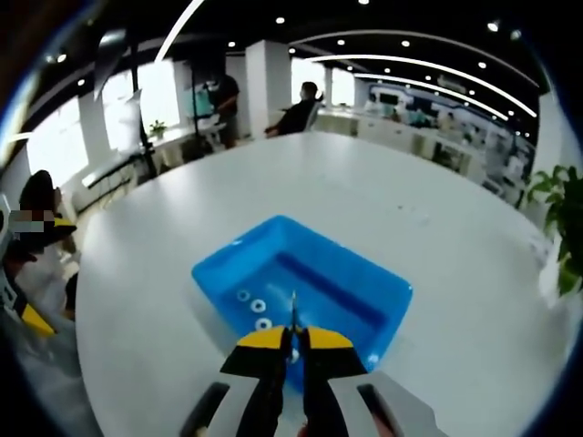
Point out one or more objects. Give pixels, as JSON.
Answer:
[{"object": "bin", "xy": [214, 291]}]

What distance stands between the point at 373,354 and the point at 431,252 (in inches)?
8.68

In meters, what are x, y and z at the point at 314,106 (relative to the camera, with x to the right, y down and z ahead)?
(0.180, -1.082, 1.409)

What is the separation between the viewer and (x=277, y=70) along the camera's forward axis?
2.673 meters

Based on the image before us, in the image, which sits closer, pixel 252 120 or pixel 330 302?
pixel 330 302

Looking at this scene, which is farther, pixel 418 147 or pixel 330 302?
pixel 418 147

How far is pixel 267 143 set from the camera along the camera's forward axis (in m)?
0.770

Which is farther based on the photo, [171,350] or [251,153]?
[251,153]

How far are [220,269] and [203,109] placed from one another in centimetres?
169.1

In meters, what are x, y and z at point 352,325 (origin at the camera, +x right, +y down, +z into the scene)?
(0.059, 0.094, 0.171)

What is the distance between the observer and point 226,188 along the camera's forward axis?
425 mm

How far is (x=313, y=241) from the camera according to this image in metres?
0.206

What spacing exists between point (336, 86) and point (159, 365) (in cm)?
603.8

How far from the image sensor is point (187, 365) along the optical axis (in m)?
0.134

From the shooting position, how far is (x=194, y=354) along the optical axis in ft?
0.474

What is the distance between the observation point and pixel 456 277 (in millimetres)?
204

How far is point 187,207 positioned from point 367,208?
36.7 centimetres

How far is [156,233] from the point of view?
0.295 metres
